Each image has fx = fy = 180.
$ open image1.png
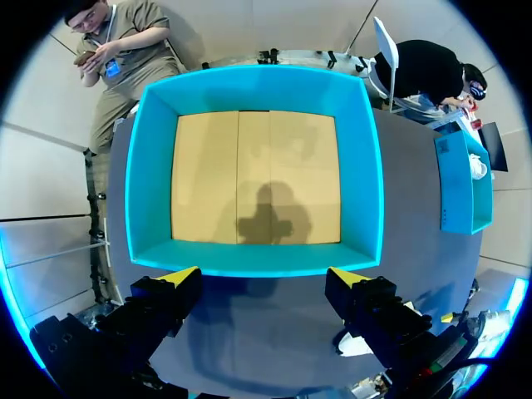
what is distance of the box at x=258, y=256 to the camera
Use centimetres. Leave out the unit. 26.6
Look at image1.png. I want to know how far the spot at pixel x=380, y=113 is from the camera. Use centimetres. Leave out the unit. 34.8
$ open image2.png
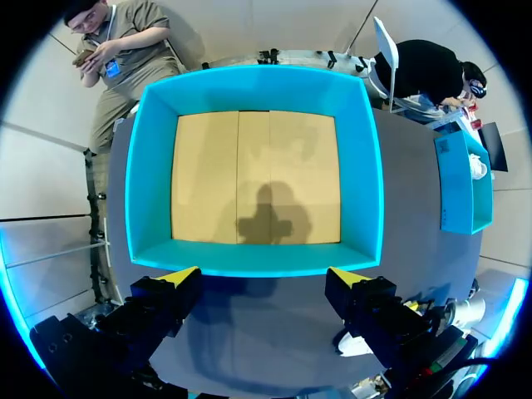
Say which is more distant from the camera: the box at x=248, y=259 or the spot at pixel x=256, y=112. spot at pixel x=256, y=112
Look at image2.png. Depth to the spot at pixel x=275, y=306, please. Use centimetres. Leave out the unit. 34.4
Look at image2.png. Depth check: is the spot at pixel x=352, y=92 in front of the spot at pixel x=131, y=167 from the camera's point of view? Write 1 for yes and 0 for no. 0
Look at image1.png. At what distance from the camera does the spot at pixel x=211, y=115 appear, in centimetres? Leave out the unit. 33.6
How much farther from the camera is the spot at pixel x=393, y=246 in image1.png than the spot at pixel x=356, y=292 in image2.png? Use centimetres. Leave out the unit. 28.0
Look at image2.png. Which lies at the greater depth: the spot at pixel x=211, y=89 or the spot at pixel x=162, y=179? spot at pixel x=162, y=179
